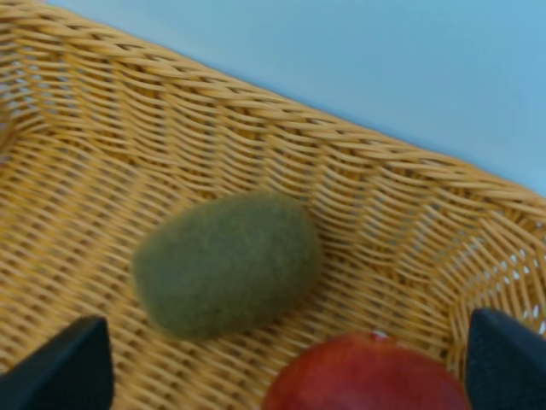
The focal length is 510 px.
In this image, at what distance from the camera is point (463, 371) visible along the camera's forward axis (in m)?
0.217

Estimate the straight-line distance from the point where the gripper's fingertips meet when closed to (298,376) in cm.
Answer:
6.4

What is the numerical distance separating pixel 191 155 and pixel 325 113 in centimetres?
6.8

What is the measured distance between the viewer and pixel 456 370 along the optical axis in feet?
0.727

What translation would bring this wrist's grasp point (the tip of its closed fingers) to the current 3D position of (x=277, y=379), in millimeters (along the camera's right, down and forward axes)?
(-2, 34, 76)

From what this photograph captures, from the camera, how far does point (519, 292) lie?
206mm

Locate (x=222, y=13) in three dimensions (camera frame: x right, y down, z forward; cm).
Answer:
(-2.0, -7.9, 20.9)

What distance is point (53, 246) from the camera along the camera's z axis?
24.6 centimetres

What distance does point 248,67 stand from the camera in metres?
0.229

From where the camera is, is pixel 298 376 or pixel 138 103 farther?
pixel 138 103

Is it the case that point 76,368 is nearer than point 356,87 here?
Yes

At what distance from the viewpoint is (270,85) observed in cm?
23.1

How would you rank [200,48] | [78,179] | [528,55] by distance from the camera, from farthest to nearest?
[78,179] > [200,48] > [528,55]

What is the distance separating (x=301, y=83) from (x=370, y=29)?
45 millimetres

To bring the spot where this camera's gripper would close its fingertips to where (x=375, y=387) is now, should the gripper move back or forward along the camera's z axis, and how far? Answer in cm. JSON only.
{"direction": "forward", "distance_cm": 3.9}

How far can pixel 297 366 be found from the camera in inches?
7.16

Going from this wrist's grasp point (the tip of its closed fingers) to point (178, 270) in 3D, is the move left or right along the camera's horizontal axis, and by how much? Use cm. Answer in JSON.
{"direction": "left", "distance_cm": 4.1}

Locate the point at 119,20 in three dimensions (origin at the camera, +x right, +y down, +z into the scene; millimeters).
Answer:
(-70, -86, 236)

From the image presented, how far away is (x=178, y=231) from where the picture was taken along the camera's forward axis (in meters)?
0.206

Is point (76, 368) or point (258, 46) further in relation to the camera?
point (258, 46)

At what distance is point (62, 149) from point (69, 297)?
7.9cm

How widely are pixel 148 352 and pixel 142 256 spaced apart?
1.80 inches

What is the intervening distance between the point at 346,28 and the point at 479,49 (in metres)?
0.047

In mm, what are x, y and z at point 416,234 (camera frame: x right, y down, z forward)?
(64, 11, 227)

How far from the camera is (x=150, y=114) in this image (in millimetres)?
238

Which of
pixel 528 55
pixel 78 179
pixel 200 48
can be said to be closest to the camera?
pixel 528 55

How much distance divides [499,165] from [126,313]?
174mm
